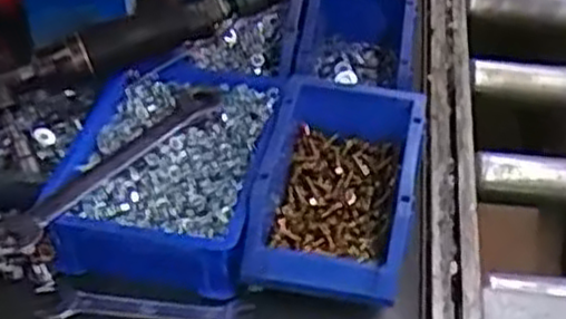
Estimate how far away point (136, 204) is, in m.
0.618
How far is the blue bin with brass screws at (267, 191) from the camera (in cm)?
65.4
